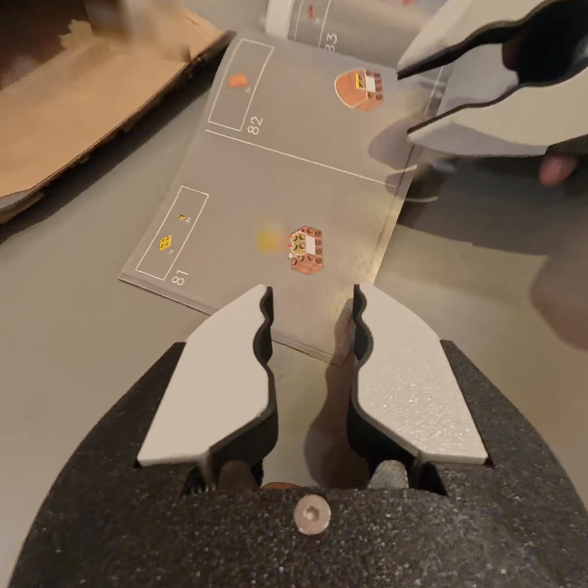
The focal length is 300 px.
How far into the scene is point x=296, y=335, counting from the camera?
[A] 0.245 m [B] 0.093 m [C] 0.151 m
C
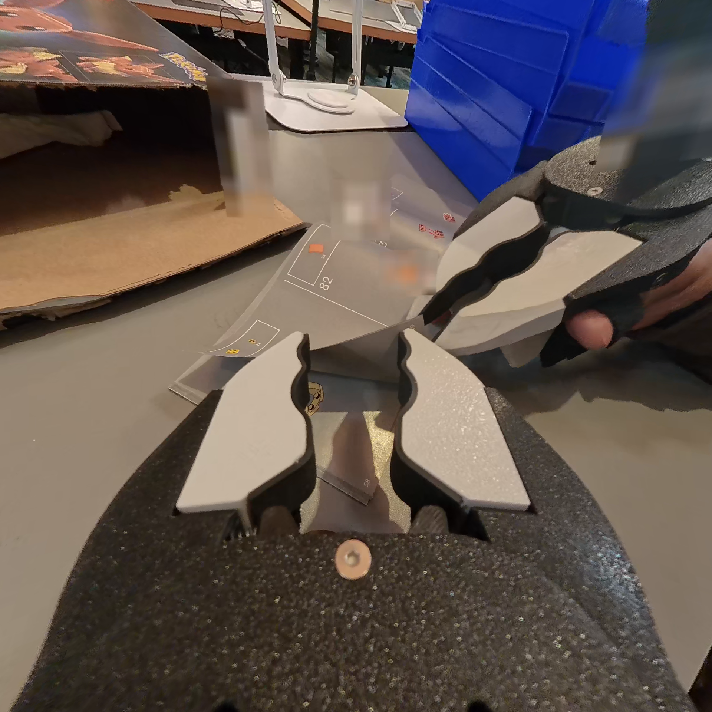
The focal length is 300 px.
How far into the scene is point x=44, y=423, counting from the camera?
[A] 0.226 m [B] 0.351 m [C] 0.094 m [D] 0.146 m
D
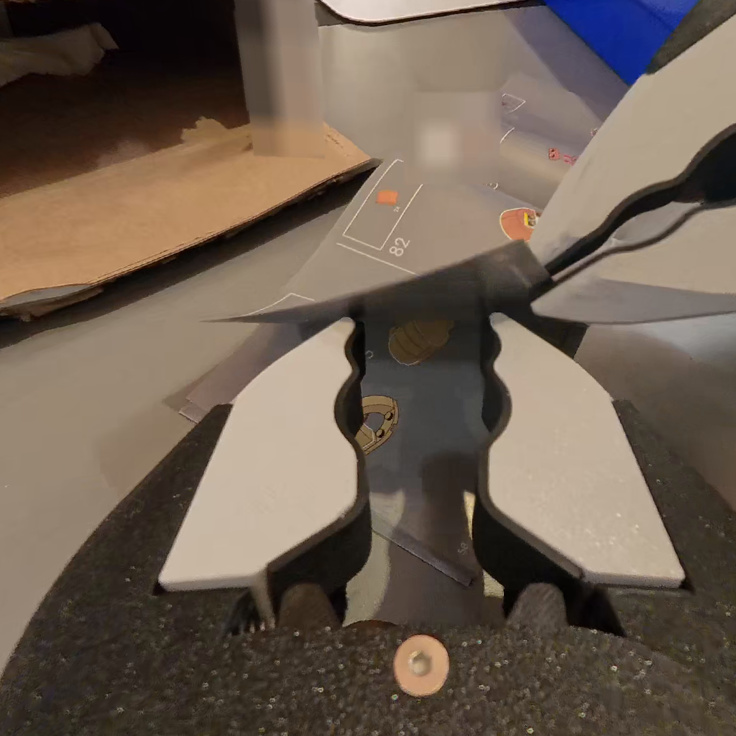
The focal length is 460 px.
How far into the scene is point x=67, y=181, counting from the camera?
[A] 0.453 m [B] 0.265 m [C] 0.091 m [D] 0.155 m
B
